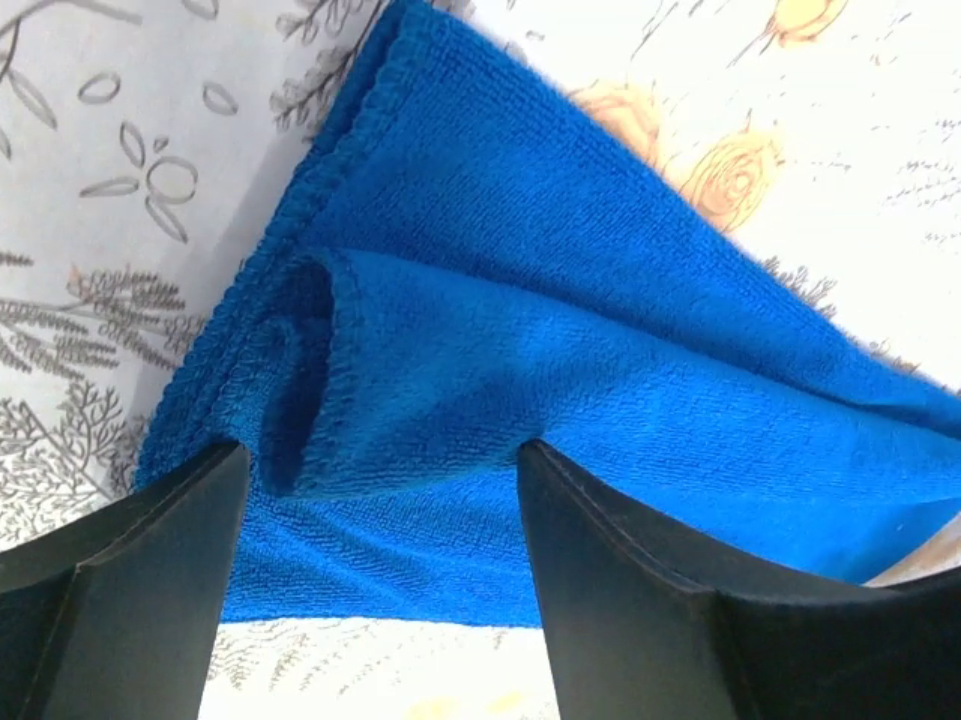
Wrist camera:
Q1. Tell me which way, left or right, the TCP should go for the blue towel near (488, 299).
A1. right

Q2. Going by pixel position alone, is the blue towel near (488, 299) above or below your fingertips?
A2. above

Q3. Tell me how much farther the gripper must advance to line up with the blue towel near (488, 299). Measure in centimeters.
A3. 1.8 centimeters

